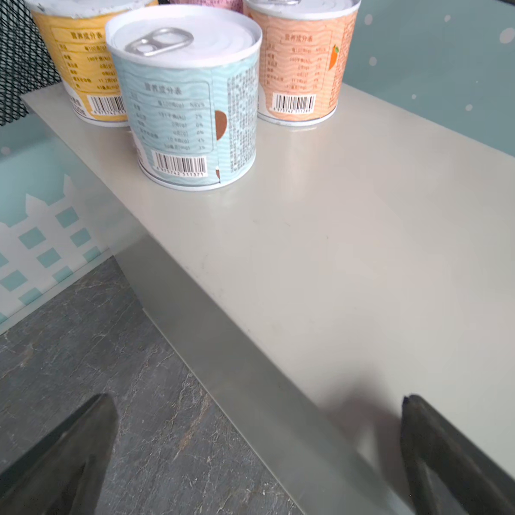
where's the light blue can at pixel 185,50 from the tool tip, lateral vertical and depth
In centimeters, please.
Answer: 2.9 to the left, 10.4 up and 9.0 forward
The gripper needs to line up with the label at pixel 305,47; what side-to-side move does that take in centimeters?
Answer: 3.2 to the right
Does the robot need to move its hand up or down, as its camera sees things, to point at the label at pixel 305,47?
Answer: up
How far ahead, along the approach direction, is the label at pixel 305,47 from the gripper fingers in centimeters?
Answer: 14.2
